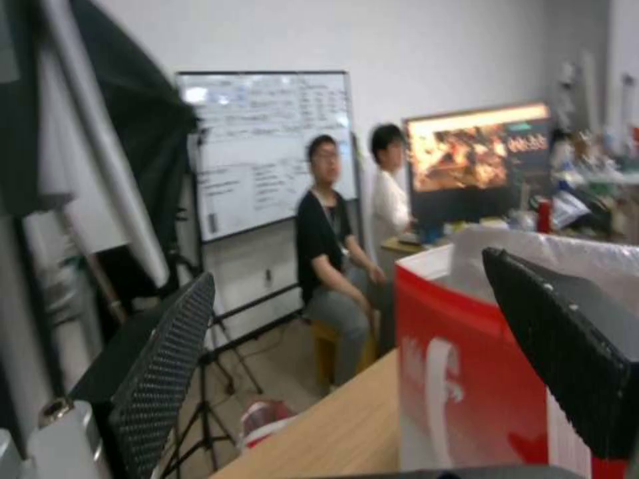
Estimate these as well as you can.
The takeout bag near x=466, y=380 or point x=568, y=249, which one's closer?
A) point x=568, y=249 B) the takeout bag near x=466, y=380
B
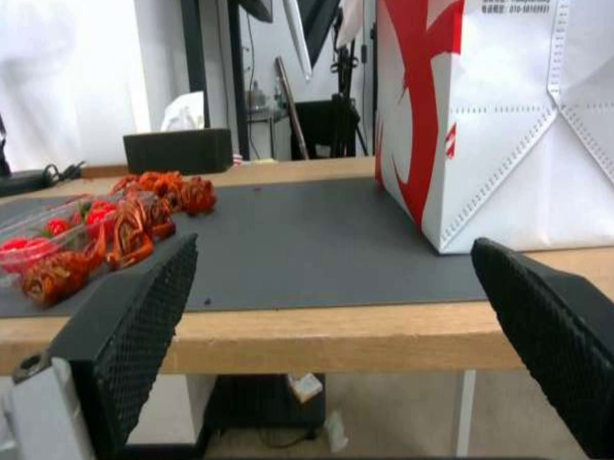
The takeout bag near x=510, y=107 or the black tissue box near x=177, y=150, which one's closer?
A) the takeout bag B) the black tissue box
A
